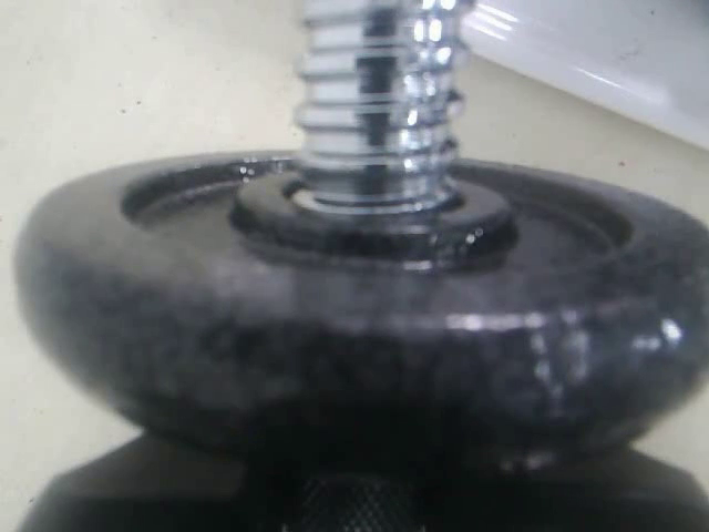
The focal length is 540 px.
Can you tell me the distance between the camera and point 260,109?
0.195 meters

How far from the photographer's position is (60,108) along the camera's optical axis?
203 mm

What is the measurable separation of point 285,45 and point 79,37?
7.8 centimetres

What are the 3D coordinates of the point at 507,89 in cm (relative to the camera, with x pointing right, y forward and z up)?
(5.2, 18.4, 5.1)

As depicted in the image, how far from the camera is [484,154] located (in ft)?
0.604

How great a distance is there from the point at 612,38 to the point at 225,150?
0.135 metres

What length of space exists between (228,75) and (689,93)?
6.04 inches

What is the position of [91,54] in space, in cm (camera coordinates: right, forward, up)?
(-9.7, 20.4, 6.9)

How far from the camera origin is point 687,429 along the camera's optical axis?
0.171 m

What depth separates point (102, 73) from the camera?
0.664 feet

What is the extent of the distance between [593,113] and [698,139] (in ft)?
0.106

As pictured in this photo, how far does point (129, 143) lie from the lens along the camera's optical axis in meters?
0.199

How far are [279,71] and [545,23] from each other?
0.092 meters

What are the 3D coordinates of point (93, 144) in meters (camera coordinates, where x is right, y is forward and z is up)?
(-0.094, 0.200, 0.035)

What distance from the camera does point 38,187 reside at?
201mm

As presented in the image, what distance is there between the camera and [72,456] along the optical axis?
19.0cm

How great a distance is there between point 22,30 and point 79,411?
0.142m

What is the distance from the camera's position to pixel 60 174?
0.658 feet
